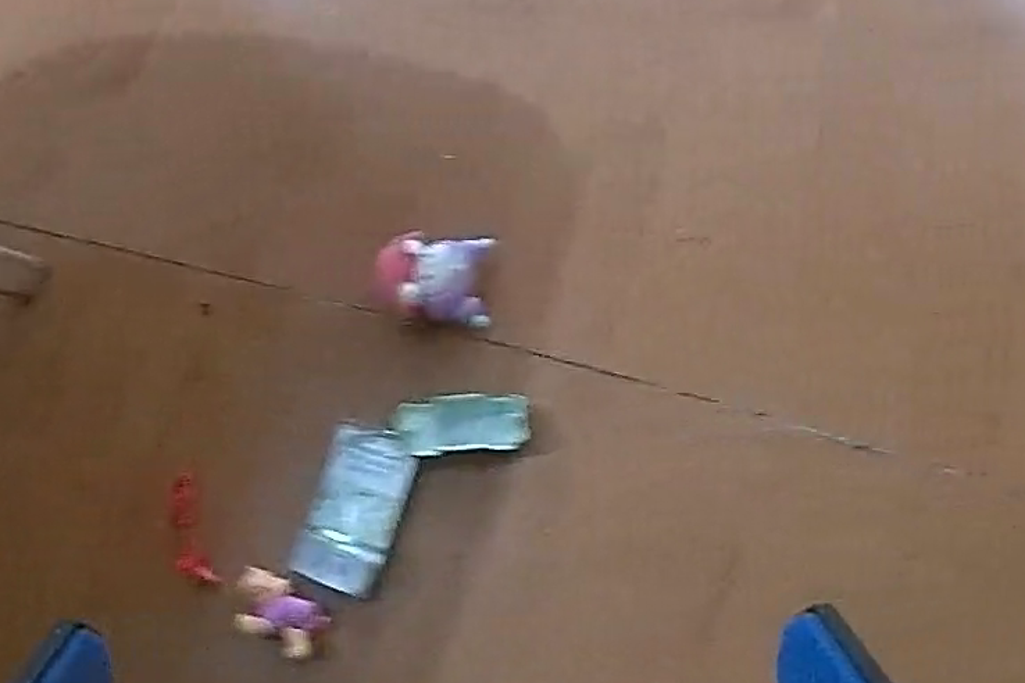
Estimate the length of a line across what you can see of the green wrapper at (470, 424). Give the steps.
True span ≈ 9.2 cm
Endpoints: (388, 430), (532, 421)
Span in pixels = √((532 - 388)² + (430 - 421)²) = 144 px
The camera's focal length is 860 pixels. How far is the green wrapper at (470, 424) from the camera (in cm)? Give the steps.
Depth = focal length × true span / span in pixels = 860 × 9.2 / 144 = 54.9 cm
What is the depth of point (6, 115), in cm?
74.8
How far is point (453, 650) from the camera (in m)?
0.51
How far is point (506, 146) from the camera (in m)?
0.61
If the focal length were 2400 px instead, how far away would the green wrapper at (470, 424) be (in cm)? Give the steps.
Depth = focal length × true span / span in pixels = 2400 × 9.2 / 144 = 153.3 cm
